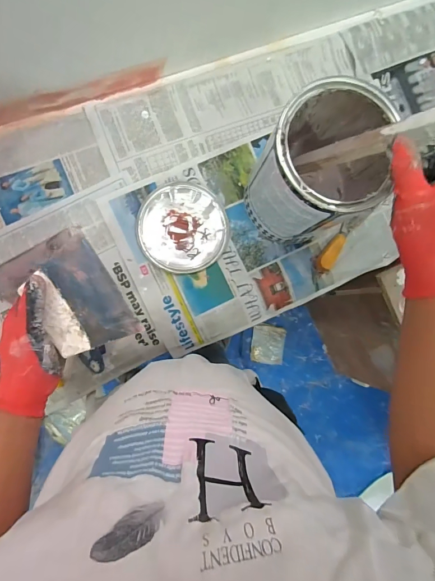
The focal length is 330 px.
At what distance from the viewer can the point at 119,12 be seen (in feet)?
1.93

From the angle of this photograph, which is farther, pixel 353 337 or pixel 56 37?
pixel 353 337

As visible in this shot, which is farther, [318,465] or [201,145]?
[201,145]

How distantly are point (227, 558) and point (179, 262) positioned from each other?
0.43m

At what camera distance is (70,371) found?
0.54 meters

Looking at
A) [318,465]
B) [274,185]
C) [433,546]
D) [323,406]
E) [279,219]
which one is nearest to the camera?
[433,546]

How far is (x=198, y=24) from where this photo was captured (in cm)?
63.9

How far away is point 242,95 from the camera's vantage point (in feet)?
1.99

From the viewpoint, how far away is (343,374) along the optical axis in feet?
4.68

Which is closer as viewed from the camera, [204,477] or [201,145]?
[204,477]

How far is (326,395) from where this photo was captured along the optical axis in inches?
58.94

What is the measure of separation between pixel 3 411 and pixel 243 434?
27.7 cm

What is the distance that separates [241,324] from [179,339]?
0.12 m

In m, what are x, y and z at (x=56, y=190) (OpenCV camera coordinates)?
(-0.269, -0.167, 0.559)

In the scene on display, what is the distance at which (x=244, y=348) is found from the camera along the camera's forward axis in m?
1.45

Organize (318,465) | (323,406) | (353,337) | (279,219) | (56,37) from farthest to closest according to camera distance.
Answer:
1. (323,406)
2. (353,337)
3. (56,37)
4. (279,219)
5. (318,465)

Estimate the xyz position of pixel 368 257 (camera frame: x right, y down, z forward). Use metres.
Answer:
(0.280, -0.060, 0.620)

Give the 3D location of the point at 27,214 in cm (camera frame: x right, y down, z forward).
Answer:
(-31.6, -12.5, 55.3)

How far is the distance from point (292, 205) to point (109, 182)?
0.32 meters

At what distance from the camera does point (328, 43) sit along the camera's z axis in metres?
0.63

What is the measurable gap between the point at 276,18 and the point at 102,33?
324 millimetres

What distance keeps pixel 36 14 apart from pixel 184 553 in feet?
2.35

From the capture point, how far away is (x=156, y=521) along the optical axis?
219mm
